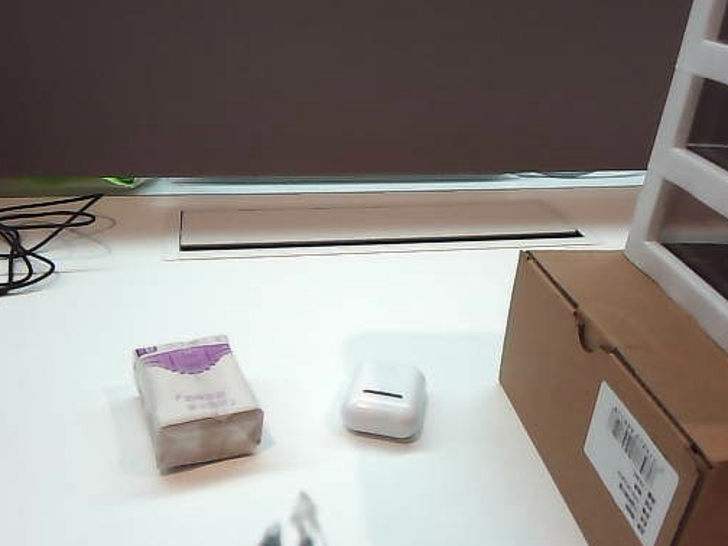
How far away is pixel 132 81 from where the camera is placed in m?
0.63

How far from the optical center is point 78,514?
0.29m

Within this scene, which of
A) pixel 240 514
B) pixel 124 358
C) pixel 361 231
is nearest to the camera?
pixel 240 514

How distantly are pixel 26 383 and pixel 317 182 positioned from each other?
39.5 cm

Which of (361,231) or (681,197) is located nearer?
(681,197)

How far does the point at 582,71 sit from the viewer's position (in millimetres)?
686

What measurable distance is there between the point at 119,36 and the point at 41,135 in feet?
0.41

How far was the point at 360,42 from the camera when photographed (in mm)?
644

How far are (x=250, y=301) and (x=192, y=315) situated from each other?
0.04 meters

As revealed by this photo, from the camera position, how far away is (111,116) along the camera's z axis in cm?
64.4

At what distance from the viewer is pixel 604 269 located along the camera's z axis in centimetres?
35.1

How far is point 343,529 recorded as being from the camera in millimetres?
296

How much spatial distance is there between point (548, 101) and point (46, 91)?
497 mm

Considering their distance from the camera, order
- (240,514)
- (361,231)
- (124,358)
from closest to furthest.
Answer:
(240,514) → (124,358) → (361,231)

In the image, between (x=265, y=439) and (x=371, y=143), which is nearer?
(x=265, y=439)

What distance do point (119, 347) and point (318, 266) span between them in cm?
17.8

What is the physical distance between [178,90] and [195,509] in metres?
0.46

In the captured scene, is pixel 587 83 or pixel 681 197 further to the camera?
pixel 587 83

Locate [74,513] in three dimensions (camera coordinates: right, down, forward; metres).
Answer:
(-0.132, 0.110, 0.295)

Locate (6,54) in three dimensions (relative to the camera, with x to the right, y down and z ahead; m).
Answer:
(-0.327, -0.200, 0.607)

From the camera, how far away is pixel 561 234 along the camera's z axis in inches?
24.97

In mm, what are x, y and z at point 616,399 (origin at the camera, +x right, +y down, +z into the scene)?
(105, 53, 275)

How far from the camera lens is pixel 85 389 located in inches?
14.82
